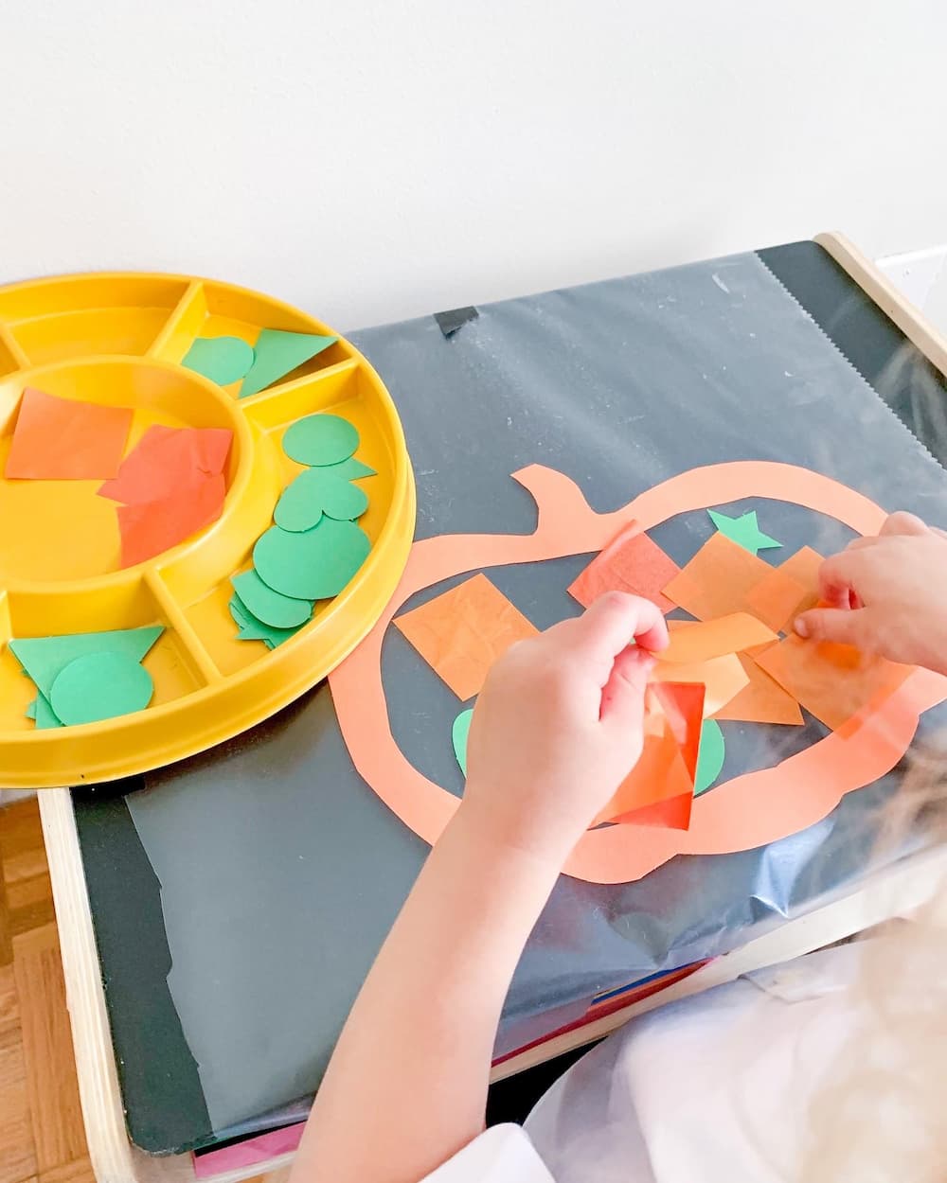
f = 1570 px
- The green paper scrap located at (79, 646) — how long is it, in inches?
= 2.0
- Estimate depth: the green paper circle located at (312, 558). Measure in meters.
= 0.565
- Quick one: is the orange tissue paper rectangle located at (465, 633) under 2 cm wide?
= no
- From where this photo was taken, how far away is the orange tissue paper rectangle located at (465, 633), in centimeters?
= 56.6
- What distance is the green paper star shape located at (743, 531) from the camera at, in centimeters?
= 60.7
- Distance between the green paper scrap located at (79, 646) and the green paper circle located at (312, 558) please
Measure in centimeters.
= 8.7
